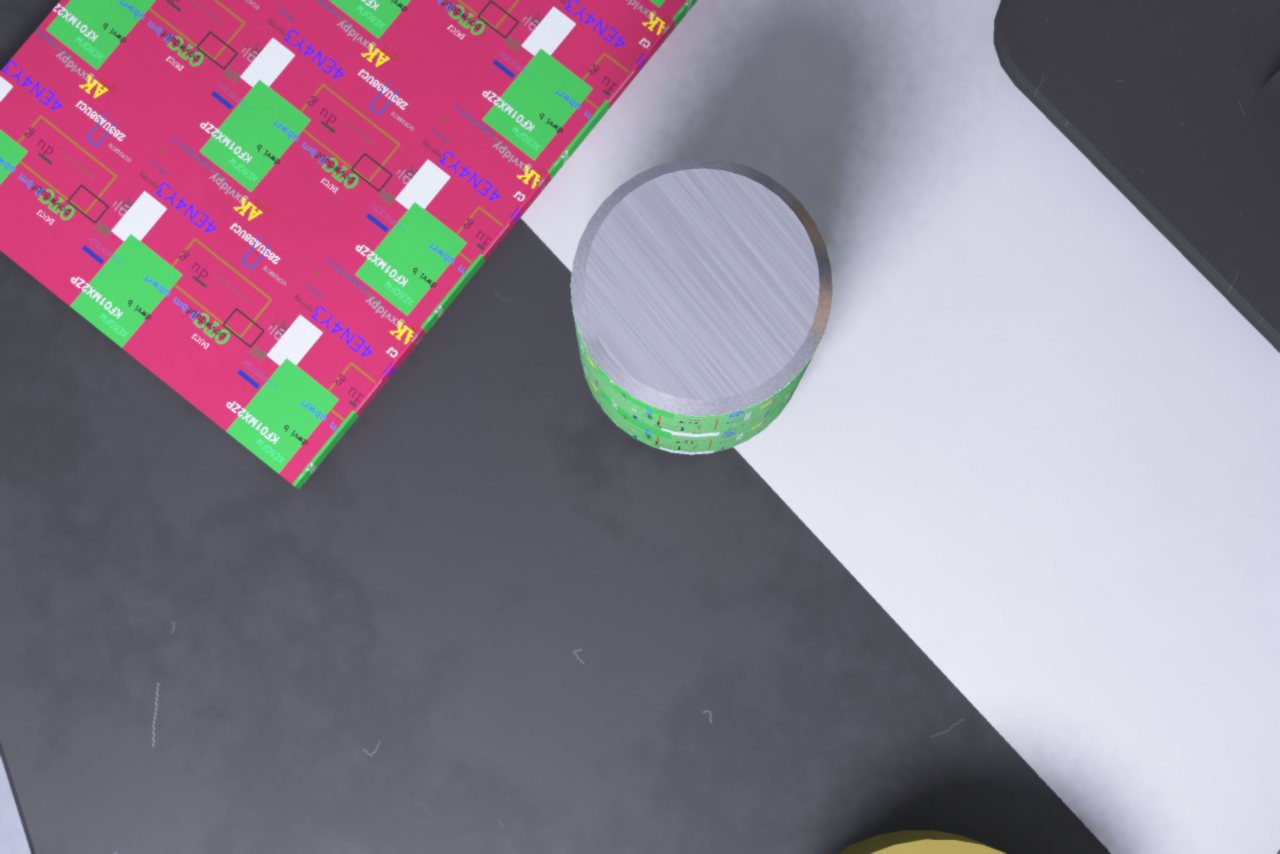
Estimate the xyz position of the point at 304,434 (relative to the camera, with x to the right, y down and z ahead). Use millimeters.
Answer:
(-108, 2, 729)

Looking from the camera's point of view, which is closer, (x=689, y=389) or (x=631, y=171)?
(x=689, y=389)

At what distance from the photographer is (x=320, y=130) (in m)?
0.741

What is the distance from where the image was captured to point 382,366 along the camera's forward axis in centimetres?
73.2

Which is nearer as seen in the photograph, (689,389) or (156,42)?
(689,389)

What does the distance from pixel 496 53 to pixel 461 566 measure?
169mm

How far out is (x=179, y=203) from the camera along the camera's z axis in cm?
73.8

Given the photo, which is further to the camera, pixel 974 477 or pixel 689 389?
pixel 974 477

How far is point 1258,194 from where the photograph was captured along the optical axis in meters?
0.740

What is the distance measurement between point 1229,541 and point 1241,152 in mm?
128

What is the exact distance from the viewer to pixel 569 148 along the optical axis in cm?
74.1

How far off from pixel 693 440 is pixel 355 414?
11.6 centimetres

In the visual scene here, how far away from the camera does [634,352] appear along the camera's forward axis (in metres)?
0.632

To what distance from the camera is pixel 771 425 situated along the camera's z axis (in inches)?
29.15

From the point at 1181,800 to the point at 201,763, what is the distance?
31.6cm

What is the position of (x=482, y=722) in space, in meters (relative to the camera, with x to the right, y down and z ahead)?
(-0.051, 0.096, 0.731)

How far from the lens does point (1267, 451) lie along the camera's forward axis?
2.427 feet

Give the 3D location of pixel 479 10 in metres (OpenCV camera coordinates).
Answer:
(-0.053, -0.137, 0.746)

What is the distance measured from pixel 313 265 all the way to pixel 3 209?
0.103 m

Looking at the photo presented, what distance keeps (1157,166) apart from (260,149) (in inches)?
11.57

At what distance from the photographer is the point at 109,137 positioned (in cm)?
74.0
